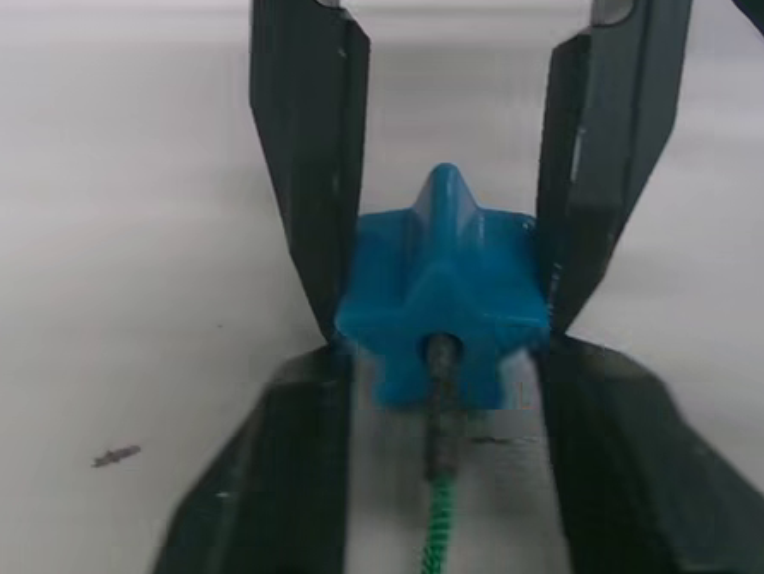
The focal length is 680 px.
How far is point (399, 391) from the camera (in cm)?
10.4
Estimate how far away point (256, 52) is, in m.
0.094
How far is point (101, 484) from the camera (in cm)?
10.4
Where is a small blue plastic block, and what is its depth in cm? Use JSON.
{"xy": [444, 266], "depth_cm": 8.9}
